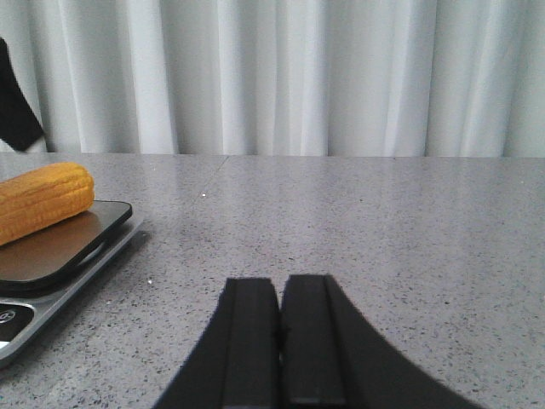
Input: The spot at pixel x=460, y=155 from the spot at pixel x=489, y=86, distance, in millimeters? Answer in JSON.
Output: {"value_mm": 114}
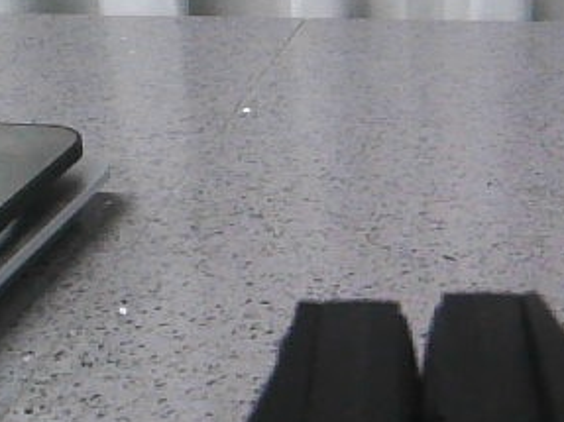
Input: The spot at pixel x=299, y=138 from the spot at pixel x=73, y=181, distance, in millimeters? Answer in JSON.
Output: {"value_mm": 133}
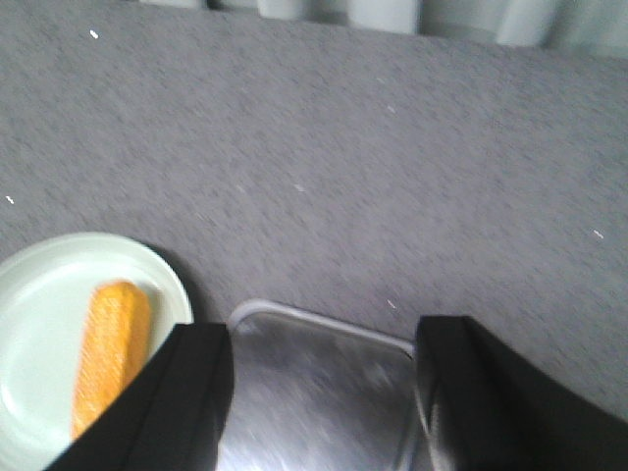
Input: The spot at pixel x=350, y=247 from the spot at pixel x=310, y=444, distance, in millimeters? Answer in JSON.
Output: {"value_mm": 156}
